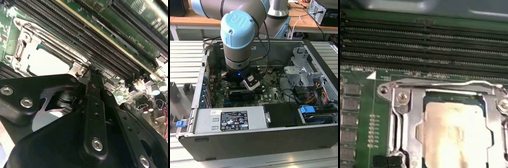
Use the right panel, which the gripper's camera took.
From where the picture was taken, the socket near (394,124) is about 18 centimeters away.
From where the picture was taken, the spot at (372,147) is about 17 centimeters away.
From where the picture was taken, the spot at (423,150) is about 17 centimeters away.
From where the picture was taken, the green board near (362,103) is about 18 centimeters away.
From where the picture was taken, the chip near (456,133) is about 18 centimeters away.
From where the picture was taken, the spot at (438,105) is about 18 centimeters away.
